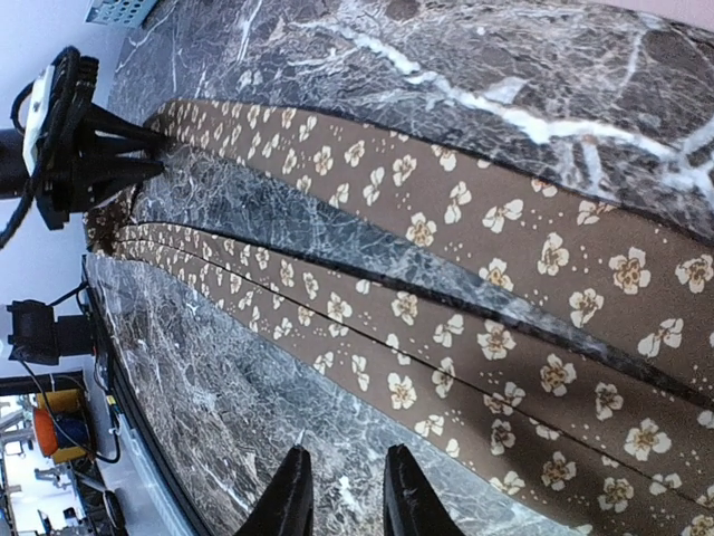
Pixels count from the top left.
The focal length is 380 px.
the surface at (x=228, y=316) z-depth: 20.9 cm.
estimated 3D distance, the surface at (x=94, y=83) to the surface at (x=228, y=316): 15.8 cm.
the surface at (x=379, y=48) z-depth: 13.2 cm.
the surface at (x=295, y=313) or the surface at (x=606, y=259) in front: The surface at (x=606, y=259).
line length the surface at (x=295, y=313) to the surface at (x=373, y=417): 5.4 cm.
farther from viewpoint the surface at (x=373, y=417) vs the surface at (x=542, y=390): The surface at (x=373, y=417).
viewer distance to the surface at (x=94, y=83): 16.7 cm.
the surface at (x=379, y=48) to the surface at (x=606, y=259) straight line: 11.1 cm.
